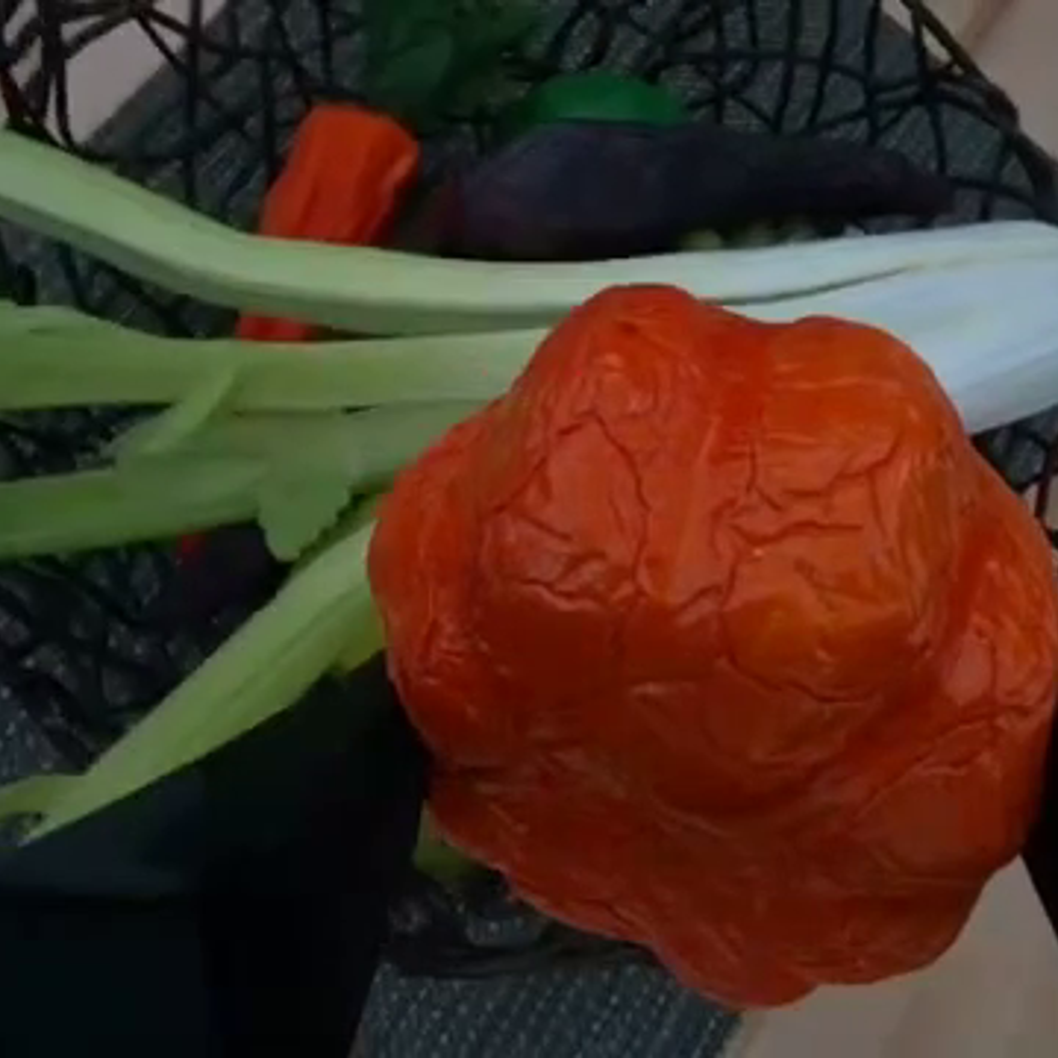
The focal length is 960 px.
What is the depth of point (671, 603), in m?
0.07
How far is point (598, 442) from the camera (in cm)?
7.8
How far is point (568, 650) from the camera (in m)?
0.08
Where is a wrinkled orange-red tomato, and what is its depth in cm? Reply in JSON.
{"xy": [718, 636], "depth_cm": 7.4}
